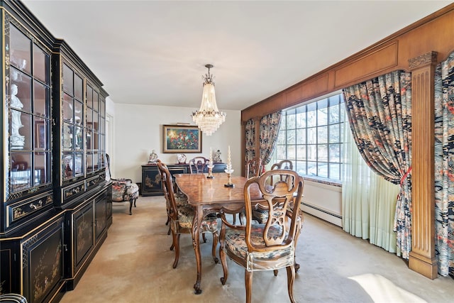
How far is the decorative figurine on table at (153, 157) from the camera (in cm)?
587.5
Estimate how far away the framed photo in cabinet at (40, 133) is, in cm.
172.3
